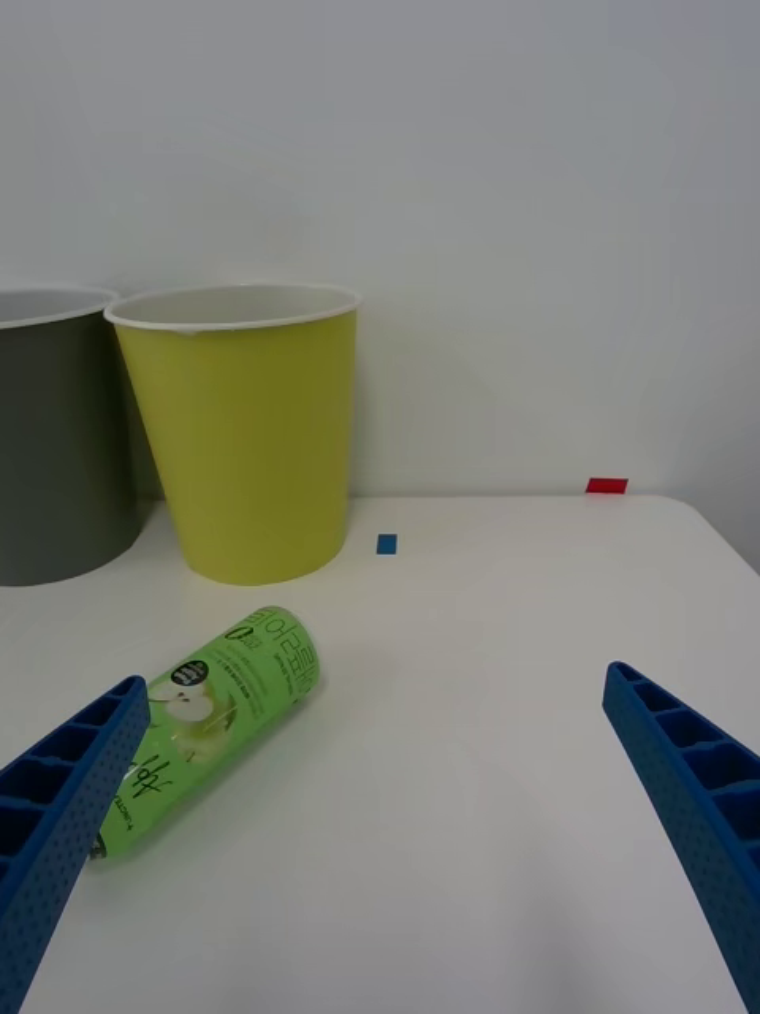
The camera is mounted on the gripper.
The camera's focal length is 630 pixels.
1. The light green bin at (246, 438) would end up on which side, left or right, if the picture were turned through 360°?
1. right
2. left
2.
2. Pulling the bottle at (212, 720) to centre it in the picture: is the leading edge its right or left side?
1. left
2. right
2.
